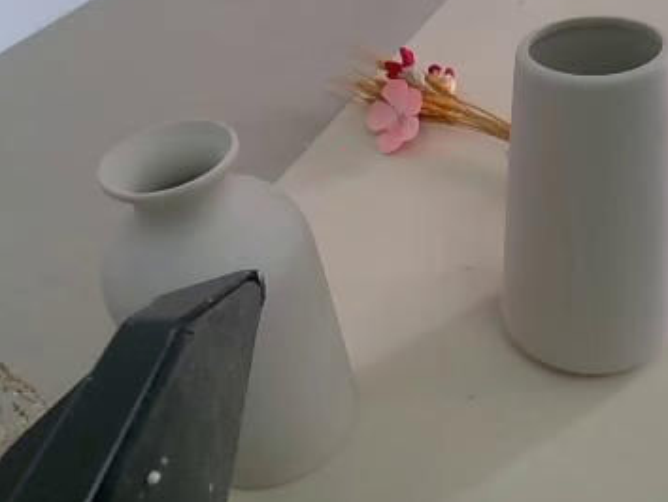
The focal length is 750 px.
From the camera, how far is the spot at pixel (x=478, y=365)? Roughly is fine. Write numbers in words.
thirty-three centimetres
From the camera, how far is the spot at pixel (x=548, y=357)? Roughly is fine. Write numbers in words.
thirty-one centimetres
From the camera, how far is the spot at pixel (x=229, y=255)? Roughly is fine. Write numbers in words.
twenty-five centimetres
From the camera, how far is the spot at pixel (x=350, y=76)? Roughly is fine. Write numbers in words.
fifty-eight centimetres
From the camera, how far is the spot at pixel (x=482, y=2)? Roughly is fine. Write numbers in words.
sixty-five centimetres
From the camera, how far is the spot at pixel (x=523, y=55)? Roughly is fine. Write numbers in words.
twenty-six centimetres
For this image, determine the depth of the spot at pixel (x=444, y=301). Roughly is fine. Write numbers in words.
thirty-seven centimetres
